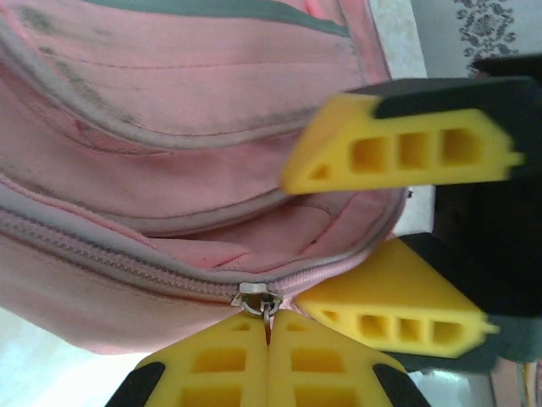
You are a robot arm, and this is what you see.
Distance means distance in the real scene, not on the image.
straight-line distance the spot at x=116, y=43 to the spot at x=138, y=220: 0.104 meters
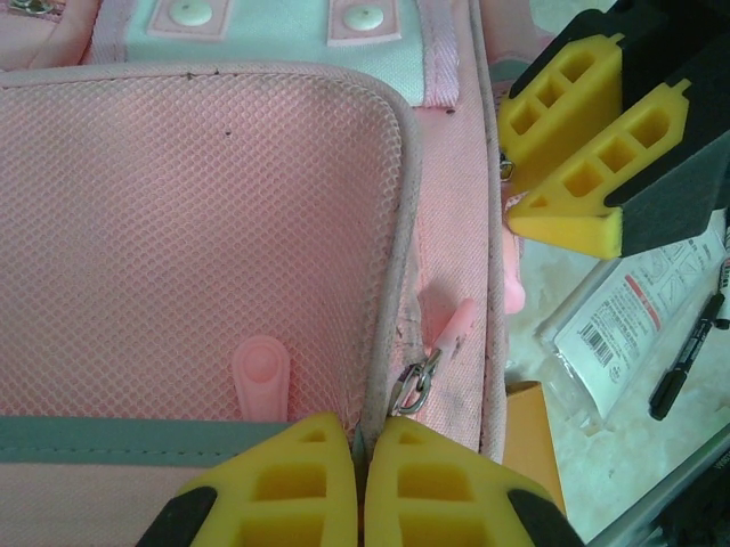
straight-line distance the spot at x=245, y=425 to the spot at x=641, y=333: 0.343 meters
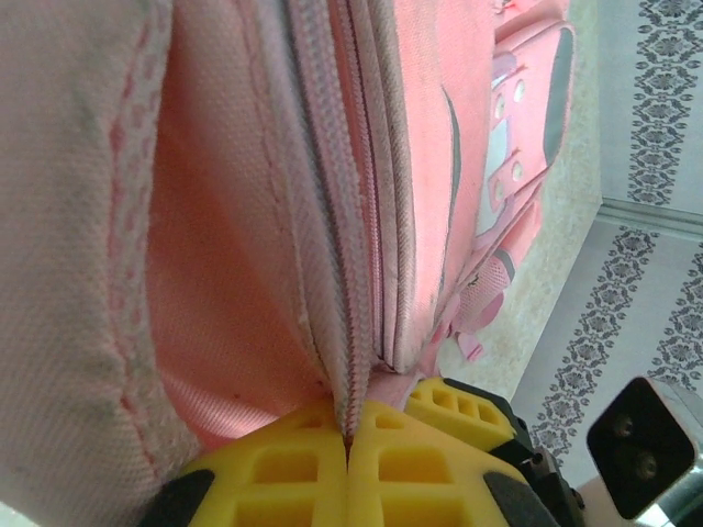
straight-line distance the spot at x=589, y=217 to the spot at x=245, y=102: 0.878 meters
